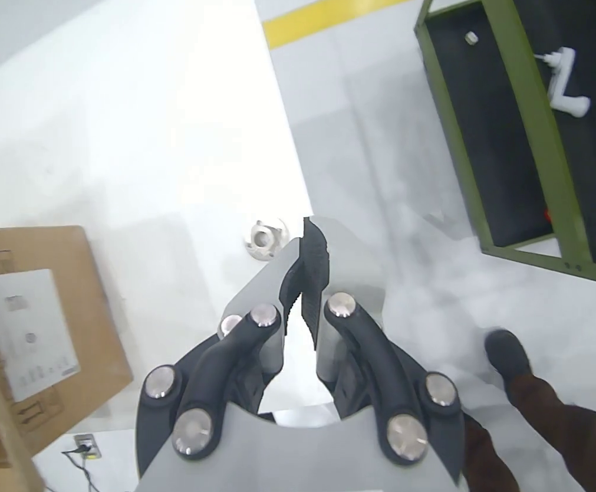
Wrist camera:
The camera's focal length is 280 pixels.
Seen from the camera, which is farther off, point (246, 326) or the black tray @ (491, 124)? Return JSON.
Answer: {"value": "black tray @ (491, 124)"}
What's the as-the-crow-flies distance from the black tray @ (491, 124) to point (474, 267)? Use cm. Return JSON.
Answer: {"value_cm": 42.7}
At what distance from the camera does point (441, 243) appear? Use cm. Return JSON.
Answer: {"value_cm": 88.2}
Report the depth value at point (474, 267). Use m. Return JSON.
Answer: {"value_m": 0.873}
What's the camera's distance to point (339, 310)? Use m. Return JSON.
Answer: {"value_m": 0.085}
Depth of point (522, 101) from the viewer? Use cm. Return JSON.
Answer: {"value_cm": 44.2}
